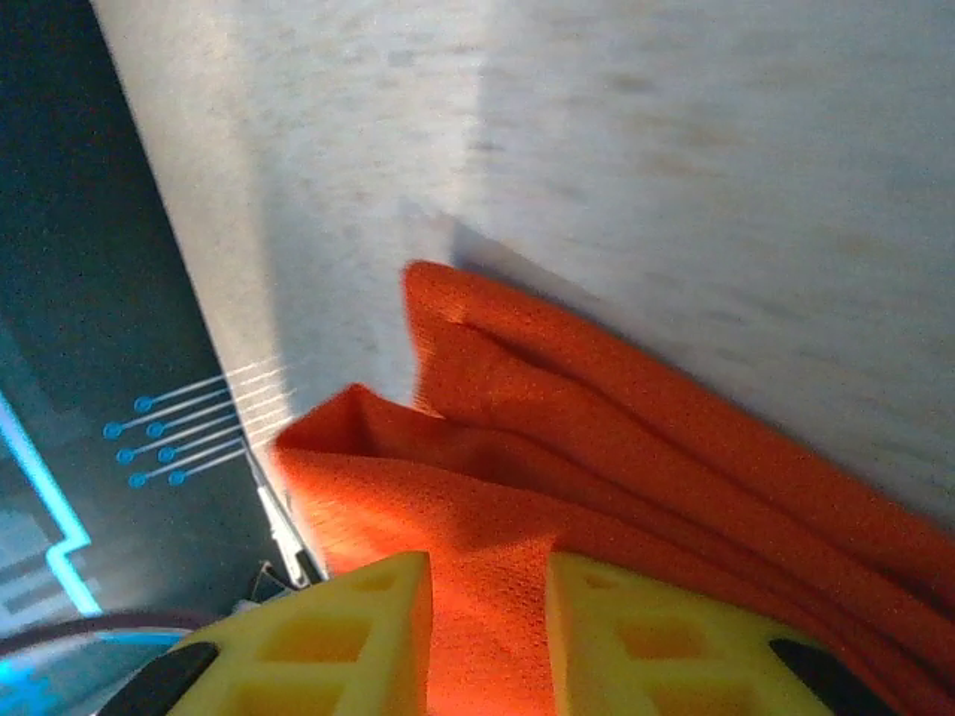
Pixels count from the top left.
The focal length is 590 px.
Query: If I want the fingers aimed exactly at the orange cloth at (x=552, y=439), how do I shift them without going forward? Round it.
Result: For the TCP to aim directly at the orange cloth at (x=552, y=439), the required in-plane correction is 1 cm right and 2 cm up.
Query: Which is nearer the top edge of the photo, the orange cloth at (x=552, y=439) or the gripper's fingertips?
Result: The orange cloth at (x=552, y=439) is nearer the top of the photo than the gripper's fingertips.
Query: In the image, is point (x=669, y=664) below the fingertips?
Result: Yes.
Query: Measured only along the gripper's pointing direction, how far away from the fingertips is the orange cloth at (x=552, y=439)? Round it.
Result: Measured along the approach axis, the fingertips are short of the orange cloth at (x=552, y=439) by 1 cm.
